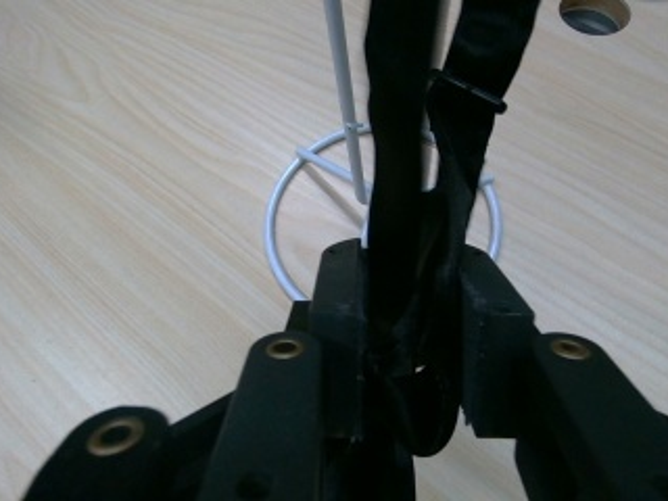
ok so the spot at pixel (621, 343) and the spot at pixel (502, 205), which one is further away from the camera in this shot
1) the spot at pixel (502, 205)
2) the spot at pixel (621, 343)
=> 1)
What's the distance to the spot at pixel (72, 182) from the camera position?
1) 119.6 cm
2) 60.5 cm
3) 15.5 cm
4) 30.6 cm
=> 4)
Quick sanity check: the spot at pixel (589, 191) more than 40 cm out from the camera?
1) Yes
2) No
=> 2)
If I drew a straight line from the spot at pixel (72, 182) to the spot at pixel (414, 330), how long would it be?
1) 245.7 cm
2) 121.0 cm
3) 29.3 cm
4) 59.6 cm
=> 3)
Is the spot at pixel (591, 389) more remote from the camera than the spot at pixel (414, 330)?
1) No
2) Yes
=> 1)
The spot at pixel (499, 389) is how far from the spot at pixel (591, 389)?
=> 1.8 cm
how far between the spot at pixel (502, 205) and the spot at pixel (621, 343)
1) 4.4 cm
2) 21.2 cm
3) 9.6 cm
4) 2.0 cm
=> 3)
